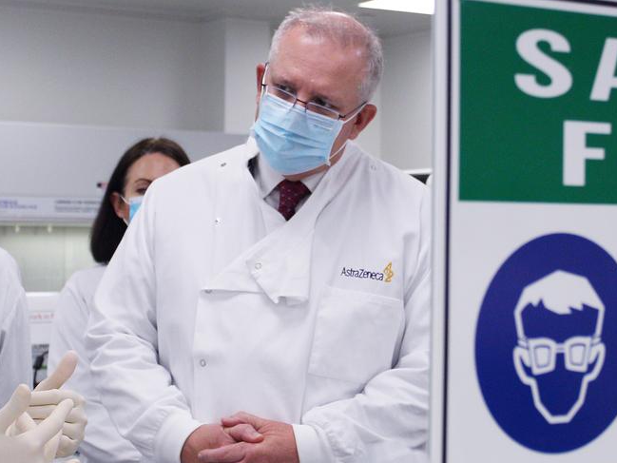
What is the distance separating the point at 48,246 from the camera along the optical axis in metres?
5.80

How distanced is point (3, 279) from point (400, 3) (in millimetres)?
3861

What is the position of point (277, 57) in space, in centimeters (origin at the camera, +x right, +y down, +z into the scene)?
(-5, -29, 190)

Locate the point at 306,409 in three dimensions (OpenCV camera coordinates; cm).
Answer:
(0, 28, 178)

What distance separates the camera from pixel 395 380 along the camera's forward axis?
5.75 ft

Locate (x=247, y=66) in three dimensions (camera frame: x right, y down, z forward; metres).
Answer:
(-0.34, -0.94, 6.48)

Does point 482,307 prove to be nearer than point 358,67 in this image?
Yes

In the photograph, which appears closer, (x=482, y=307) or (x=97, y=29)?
(x=482, y=307)

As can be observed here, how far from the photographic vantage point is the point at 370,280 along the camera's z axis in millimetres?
1813

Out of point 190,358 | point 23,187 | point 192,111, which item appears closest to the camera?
point 190,358

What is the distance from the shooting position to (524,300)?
2.60ft

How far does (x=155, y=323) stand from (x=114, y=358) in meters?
0.11

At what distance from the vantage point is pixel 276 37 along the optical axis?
1.93 m

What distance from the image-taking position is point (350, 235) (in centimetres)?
186

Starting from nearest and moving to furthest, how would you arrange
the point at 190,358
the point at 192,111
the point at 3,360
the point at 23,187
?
the point at 190,358, the point at 3,360, the point at 23,187, the point at 192,111

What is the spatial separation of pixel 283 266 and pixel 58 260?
421cm

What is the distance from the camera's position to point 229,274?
71.6 inches

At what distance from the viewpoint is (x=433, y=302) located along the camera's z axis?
754 mm

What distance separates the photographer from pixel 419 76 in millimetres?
6997

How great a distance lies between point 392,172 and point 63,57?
4.66 metres

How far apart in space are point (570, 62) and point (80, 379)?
2004 mm

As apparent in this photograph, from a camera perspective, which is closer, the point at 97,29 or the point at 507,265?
the point at 507,265

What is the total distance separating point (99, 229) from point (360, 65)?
56.6 inches
